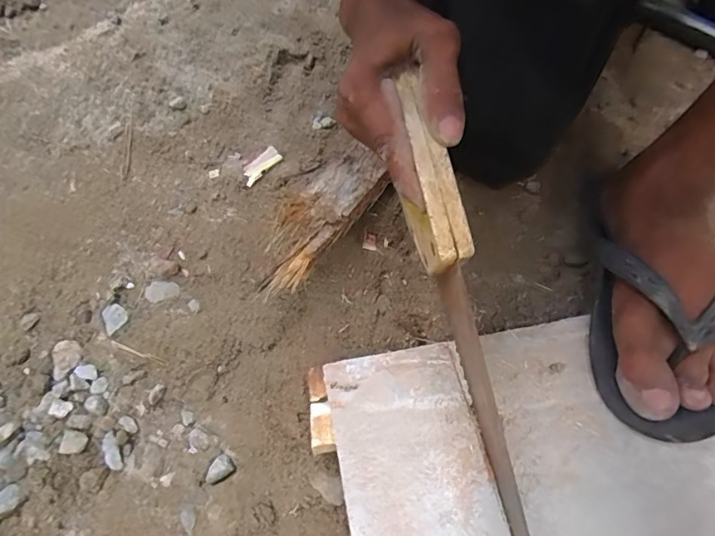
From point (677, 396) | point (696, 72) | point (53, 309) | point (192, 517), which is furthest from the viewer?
point (696, 72)

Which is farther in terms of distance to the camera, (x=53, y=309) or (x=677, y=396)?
(x=53, y=309)

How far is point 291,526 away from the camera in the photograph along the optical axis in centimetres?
35.4

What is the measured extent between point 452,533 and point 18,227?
0.431 metres

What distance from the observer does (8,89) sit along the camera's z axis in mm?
473

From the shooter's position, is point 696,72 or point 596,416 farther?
point 696,72

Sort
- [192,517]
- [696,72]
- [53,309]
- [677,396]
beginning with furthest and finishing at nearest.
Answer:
[696,72] → [53,309] → [192,517] → [677,396]

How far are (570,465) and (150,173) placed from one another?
411mm

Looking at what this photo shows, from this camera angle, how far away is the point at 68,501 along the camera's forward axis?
0.353m

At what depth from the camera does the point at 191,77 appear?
18.52 inches

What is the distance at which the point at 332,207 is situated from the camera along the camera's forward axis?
383mm

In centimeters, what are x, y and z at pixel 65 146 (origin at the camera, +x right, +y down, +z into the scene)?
(-27.6, -11.5, 45.4)

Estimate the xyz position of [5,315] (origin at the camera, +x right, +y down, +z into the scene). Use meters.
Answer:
(-0.295, 0.040, 0.403)

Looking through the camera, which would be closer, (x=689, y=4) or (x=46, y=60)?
(x=46, y=60)

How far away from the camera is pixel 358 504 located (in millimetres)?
294

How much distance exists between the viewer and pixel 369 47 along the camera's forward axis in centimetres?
27.2

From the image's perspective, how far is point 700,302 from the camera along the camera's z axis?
32.6cm

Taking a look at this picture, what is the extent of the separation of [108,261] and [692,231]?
1.508ft

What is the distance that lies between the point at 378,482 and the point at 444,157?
0.663 feet

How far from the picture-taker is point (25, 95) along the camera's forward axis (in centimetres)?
46.9

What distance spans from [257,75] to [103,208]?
19.3cm

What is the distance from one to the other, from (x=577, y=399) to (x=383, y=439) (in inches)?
5.40

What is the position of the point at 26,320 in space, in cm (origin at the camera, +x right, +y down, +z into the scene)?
(-27.6, 4.4, 40.1)
